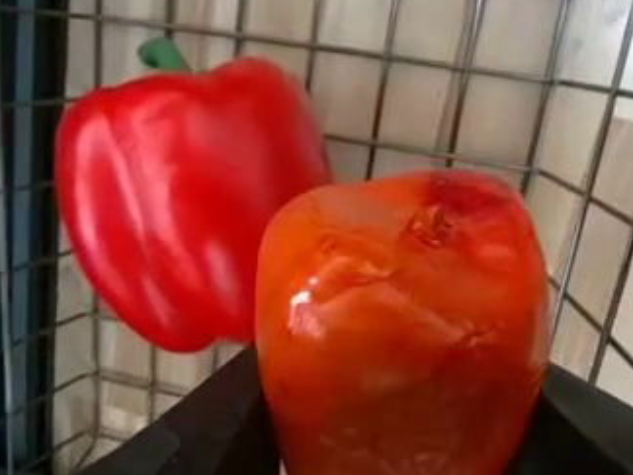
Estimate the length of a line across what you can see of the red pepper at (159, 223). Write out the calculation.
Actual span ≈ 7.6 cm
Edges: (116, 312), (240, 59)
Span in the image = √((240 - 116)² + (312 - 59)²) = 282 px
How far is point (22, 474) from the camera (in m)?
0.260
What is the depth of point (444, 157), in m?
0.212
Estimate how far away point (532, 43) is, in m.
0.198
